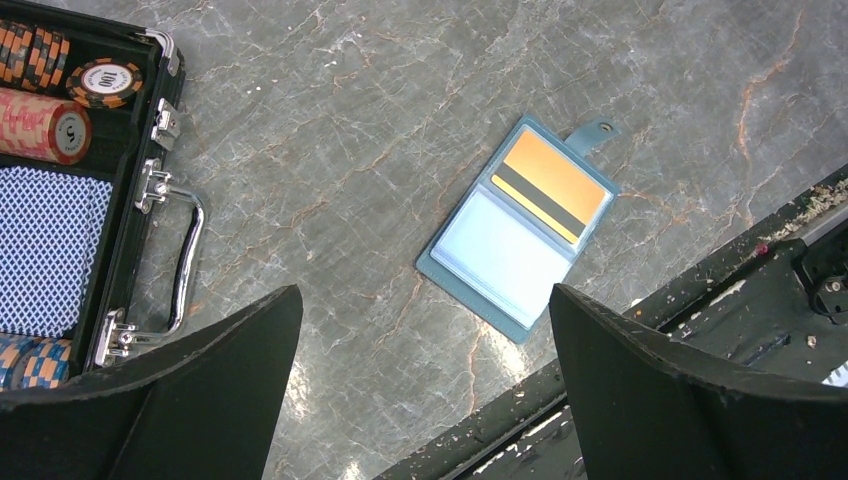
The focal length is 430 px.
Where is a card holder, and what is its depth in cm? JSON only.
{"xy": [507, 244], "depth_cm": 32.9}
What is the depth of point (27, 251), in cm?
25.3
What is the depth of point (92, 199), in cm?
26.3
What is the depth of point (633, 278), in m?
0.360
